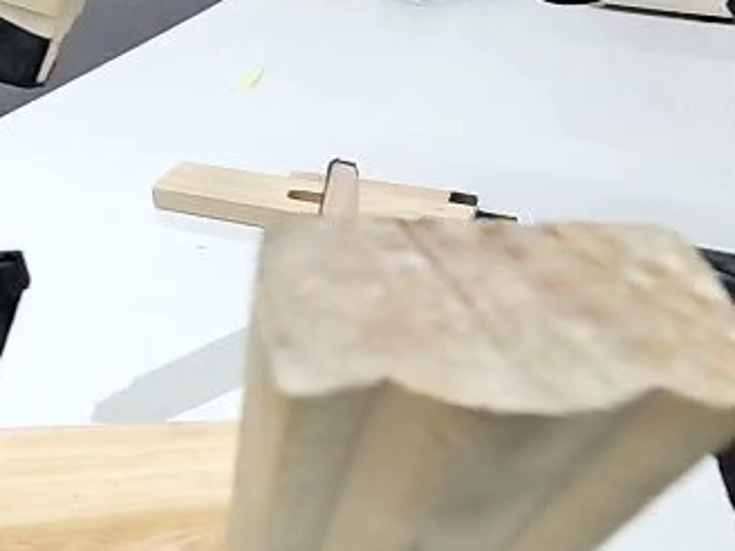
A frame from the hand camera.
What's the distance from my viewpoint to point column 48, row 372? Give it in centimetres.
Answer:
about 37.9 cm
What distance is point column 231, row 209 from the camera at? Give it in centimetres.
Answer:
about 47.9 cm
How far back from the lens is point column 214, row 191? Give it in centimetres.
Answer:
about 48.8 cm
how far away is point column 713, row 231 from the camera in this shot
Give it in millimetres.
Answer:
about 440 mm
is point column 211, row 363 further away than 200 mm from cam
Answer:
yes
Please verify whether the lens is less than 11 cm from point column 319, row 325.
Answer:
yes
